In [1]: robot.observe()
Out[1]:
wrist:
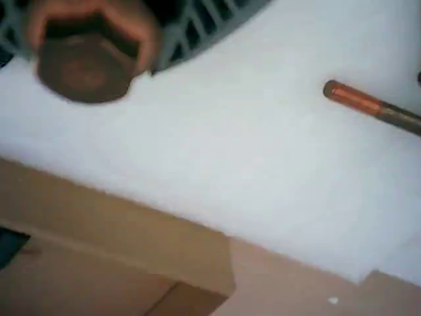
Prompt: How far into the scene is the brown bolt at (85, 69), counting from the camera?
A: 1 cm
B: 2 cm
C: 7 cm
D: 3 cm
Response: C: 7 cm

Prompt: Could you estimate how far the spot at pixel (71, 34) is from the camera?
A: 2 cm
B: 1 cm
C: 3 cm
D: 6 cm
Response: D: 6 cm

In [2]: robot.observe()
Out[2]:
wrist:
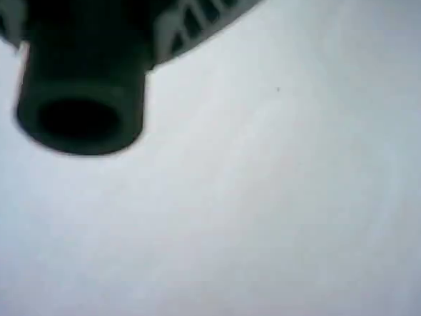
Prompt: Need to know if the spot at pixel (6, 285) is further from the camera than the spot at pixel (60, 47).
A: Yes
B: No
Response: A: Yes

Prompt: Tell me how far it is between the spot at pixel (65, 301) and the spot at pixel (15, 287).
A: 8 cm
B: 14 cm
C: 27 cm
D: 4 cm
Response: D: 4 cm

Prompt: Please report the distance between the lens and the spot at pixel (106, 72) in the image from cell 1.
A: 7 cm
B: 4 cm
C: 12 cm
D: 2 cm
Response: A: 7 cm

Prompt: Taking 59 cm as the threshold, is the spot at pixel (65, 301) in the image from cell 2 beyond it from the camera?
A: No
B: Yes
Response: A: No

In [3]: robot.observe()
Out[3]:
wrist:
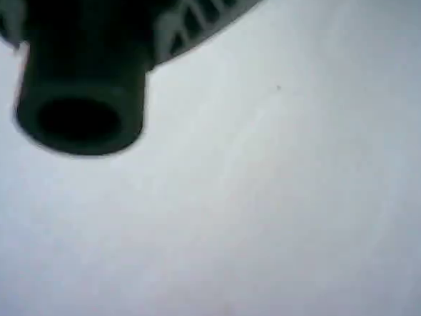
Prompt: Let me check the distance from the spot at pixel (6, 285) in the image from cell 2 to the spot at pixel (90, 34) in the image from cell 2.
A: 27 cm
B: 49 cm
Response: A: 27 cm

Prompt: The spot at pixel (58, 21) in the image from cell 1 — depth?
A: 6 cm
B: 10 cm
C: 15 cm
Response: A: 6 cm

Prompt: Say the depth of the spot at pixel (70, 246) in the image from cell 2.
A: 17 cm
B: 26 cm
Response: B: 26 cm

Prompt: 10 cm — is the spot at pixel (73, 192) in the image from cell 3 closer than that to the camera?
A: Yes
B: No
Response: B: No

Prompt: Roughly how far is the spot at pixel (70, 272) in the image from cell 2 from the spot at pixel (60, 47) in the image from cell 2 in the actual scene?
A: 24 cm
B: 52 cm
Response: A: 24 cm

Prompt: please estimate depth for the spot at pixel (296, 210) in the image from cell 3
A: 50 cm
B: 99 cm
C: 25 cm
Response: C: 25 cm

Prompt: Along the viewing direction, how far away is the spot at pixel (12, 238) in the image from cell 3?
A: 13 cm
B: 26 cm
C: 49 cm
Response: B: 26 cm

